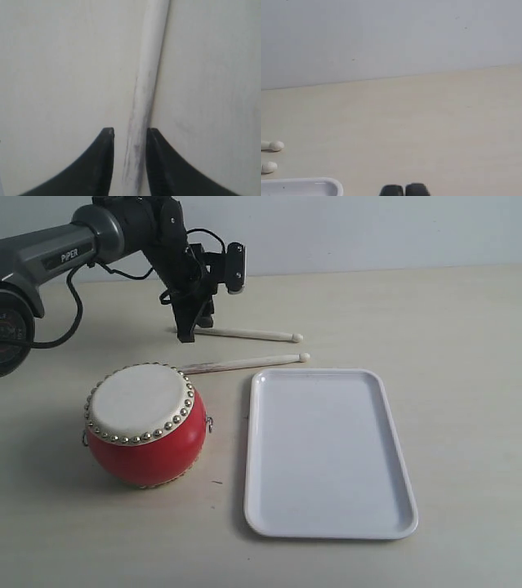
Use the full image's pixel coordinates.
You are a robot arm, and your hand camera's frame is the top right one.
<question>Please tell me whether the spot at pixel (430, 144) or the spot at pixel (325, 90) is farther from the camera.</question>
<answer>the spot at pixel (325, 90)</answer>
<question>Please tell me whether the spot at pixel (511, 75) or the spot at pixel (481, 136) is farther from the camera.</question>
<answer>the spot at pixel (511, 75)</answer>
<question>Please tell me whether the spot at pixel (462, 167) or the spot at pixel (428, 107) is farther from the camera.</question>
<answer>the spot at pixel (428, 107)</answer>
